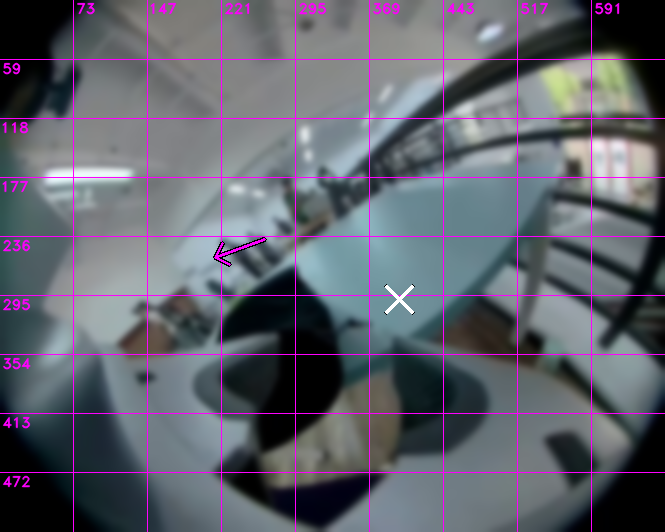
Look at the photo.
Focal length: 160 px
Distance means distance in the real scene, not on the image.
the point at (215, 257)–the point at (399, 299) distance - 4.87m.
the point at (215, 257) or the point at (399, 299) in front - The point at (399, 299).
